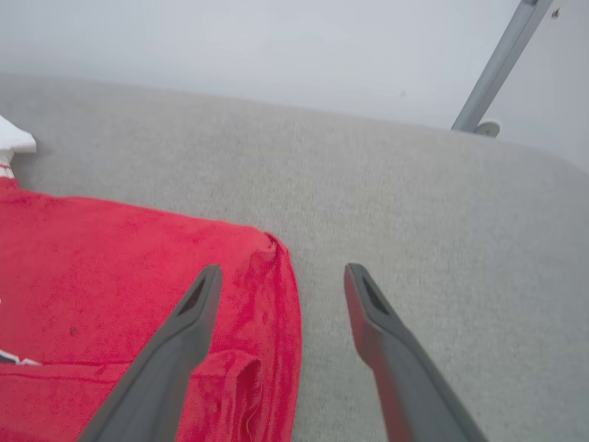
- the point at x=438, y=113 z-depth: 59.5 centimeters
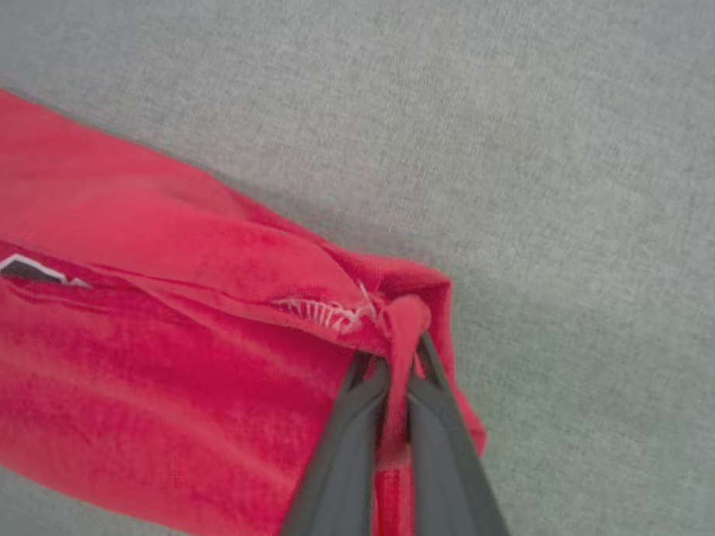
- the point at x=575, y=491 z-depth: 14.3 centimeters
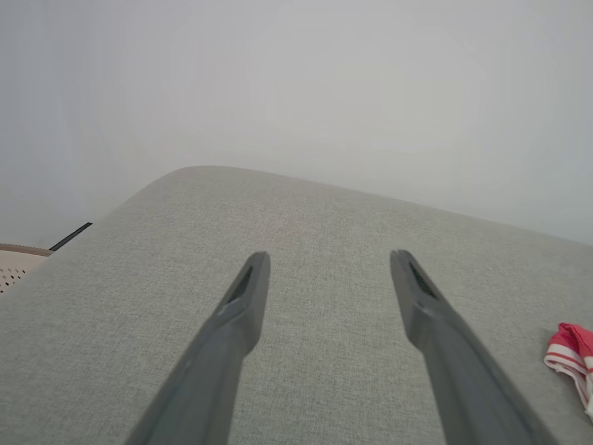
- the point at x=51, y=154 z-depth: 75.6 centimeters
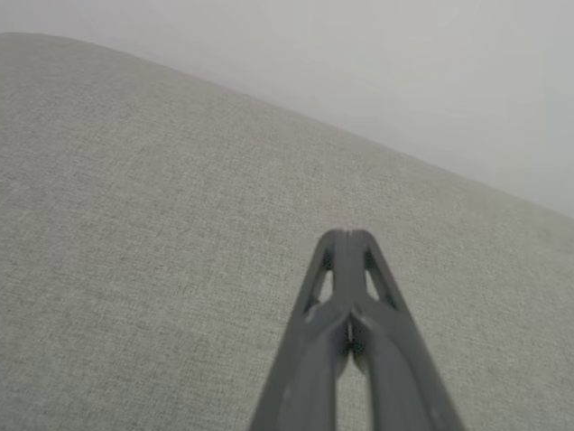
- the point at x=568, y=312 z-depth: 32.0 centimeters
